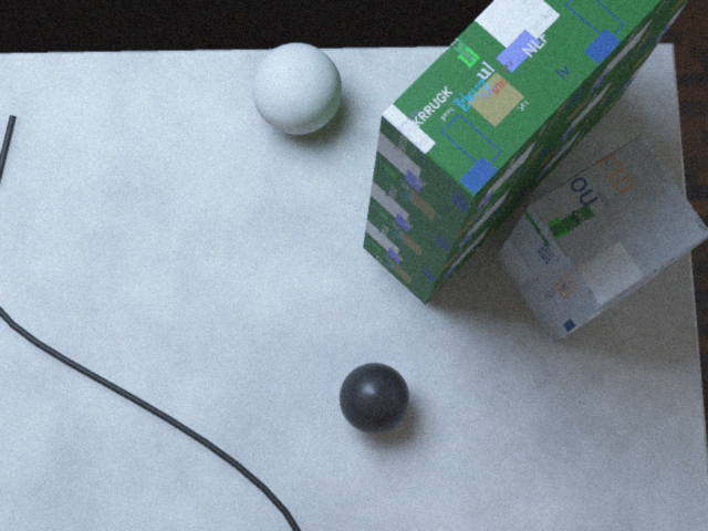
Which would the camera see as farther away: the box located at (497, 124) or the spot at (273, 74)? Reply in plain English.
The spot at (273, 74) is further away.
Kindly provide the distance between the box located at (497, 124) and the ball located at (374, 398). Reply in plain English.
It's about 24.2 cm.
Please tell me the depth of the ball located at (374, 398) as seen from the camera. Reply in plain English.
72.6 cm from the camera.
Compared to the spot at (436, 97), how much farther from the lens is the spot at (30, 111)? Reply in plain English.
That's about 26.6 cm.
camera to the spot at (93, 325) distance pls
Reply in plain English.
Approximately 77.4 cm.
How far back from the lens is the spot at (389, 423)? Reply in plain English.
73.3 cm from the camera.
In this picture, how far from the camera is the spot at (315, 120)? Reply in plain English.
The camera is 76.5 cm from the spot at (315, 120).
